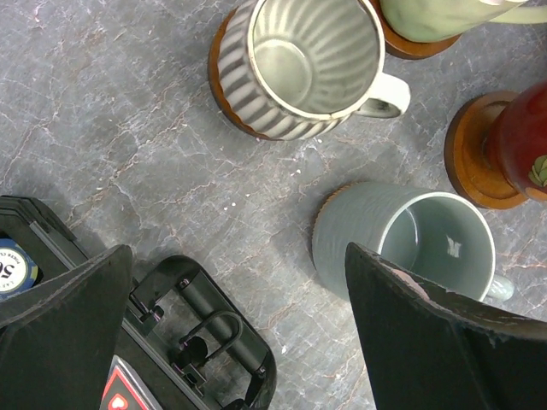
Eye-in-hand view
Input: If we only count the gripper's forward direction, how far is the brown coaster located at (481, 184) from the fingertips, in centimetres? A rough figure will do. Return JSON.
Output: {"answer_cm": 15}
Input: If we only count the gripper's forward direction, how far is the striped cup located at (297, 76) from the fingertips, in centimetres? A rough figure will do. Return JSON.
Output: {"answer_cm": 18}
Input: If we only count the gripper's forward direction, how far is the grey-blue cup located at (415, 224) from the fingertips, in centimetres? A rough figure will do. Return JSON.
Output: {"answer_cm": 11}
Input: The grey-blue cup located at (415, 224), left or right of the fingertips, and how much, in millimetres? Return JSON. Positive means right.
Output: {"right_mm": 153}
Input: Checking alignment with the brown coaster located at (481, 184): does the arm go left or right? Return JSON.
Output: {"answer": "right"}
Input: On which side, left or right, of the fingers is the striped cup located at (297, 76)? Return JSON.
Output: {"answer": "right"}
